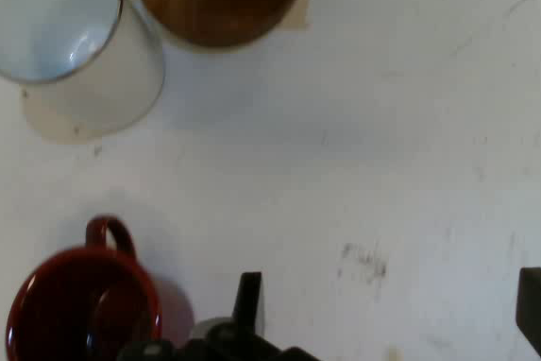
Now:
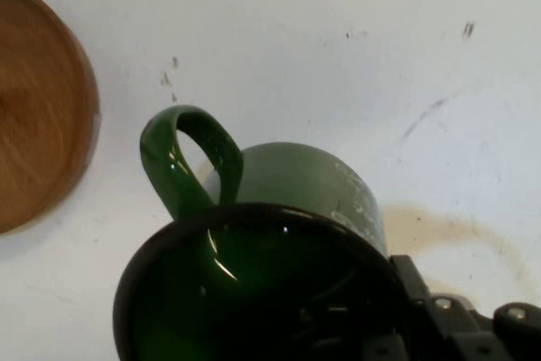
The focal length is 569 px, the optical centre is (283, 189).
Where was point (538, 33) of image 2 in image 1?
out of view
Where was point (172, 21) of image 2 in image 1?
out of view
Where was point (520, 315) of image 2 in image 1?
on the gripper
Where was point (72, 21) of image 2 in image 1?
out of view
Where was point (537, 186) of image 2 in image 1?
out of view
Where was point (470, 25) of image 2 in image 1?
out of view
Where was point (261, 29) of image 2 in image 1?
out of view
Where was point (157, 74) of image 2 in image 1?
out of view
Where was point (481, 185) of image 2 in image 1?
out of view
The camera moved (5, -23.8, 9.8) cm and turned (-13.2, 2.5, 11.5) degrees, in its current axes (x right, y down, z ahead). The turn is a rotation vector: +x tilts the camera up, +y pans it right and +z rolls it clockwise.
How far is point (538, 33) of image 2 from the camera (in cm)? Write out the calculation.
In image 1: out of view, so can't triangulate
Estimated depth ≈ 30.0 cm
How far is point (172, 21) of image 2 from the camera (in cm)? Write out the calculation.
In image 1: out of view, so can't triangulate
Estimated depth ≈ 33.0 cm
